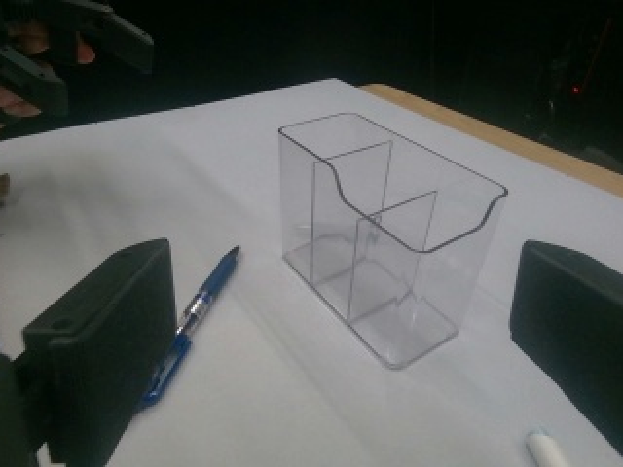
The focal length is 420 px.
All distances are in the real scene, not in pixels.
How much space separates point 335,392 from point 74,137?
43.1 cm

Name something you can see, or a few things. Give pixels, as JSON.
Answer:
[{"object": "box", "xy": [390, 234]}]

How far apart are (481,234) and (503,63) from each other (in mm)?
1525

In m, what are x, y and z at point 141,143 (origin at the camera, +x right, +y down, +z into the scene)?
(-0.195, -0.103, 0.475)

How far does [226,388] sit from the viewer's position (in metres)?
0.228

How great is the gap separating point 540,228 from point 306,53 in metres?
0.968

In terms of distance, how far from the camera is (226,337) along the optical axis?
255mm

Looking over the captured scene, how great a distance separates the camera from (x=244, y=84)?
1090mm

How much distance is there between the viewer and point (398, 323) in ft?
0.724

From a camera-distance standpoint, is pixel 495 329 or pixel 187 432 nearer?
pixel 187 432

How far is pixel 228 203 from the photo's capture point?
0.380 meters

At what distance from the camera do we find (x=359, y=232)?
0.734 feet

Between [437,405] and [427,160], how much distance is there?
0.442 ft

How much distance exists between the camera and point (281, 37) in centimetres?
109.6

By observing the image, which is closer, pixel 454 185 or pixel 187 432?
pixel 187 432

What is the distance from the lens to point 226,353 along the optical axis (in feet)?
0.809

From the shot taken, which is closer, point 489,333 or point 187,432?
point 187,432

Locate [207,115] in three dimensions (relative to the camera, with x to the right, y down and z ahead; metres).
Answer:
(-0.136, -0.154, 0.548)
